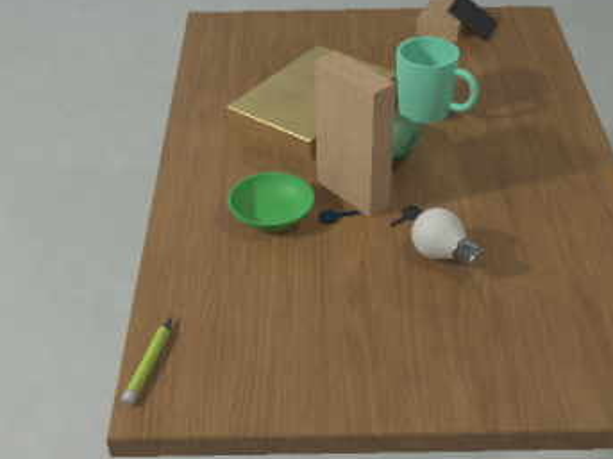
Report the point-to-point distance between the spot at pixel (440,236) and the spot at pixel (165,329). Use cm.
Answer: 30.6
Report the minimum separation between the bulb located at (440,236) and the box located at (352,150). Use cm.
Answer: 6.6
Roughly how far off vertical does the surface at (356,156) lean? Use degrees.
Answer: 0
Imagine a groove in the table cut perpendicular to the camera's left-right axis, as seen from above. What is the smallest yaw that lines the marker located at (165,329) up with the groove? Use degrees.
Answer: 16
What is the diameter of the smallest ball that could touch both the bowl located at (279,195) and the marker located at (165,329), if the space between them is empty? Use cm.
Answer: 14.7
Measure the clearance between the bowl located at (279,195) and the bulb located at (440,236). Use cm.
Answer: 12.0
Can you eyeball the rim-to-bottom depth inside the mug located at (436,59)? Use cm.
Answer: 8.6
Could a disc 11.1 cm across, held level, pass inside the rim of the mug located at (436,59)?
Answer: nope
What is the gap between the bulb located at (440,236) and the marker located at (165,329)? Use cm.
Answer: 27.3
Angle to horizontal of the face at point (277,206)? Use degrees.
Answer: 2
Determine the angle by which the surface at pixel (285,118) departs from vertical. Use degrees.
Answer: 89
